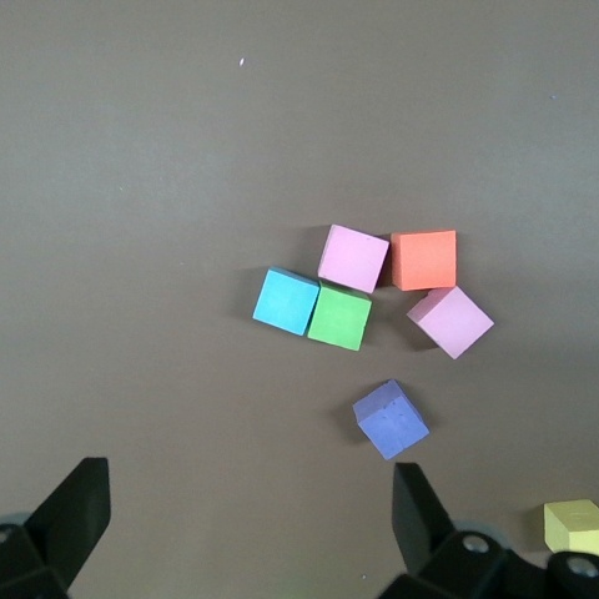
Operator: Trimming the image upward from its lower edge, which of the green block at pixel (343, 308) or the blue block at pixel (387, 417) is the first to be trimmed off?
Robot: the blue block
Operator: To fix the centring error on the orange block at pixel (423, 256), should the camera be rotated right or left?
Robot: right
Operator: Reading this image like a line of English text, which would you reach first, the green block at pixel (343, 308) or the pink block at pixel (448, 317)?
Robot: the green block
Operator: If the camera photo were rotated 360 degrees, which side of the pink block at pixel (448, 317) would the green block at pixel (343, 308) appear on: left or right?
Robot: left
